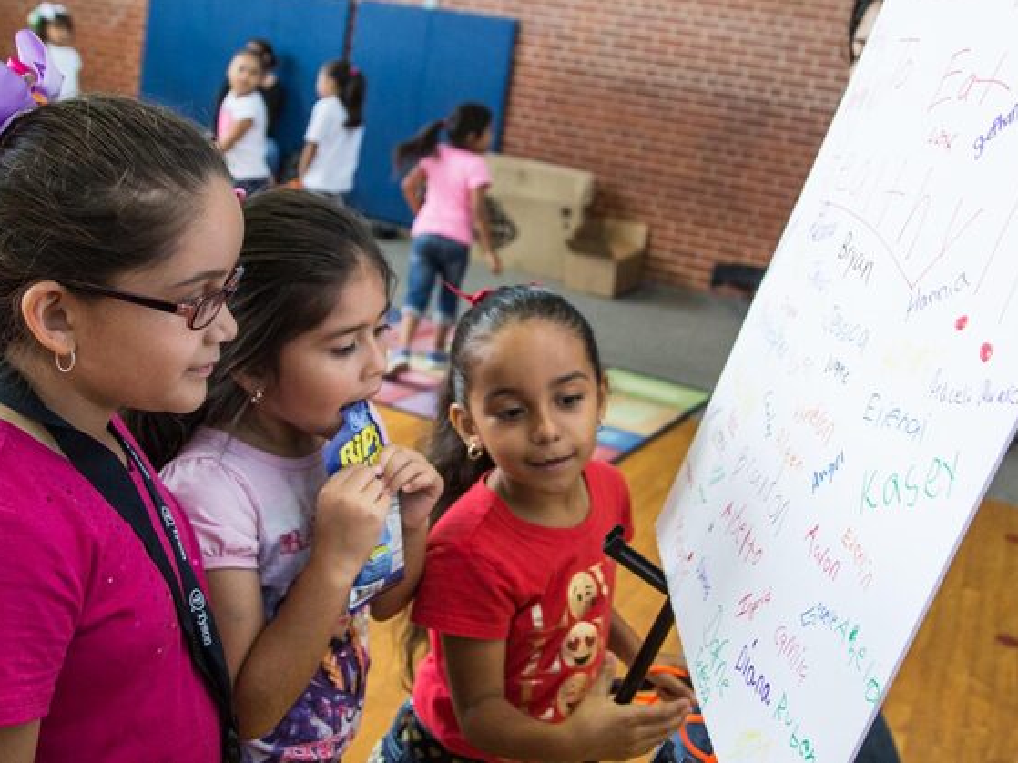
The spot at pixel column 190, row 337 appears at a camera distance of 96.4 cm.
Judging by eye, the black lanyard at column 142, row 527 is 96.9 cm from the camera.
Along the camera's viewing axis, the eyeglasses at column 190, row 308 are 96.3 cm out.
In this photo, of the juice pouch at column 366, row 454 and the spot at pixel column 42, row 379, the one closer to the camera is the spot at pixel column 42, row 379.
From the lens, the spot at pixel column 2, row 518 is about 87.6 cm away.
The estimated distance from the eyeglasses at column 190, row 308 to the spot at pixel column 479, row 406 is 35.1 cm.
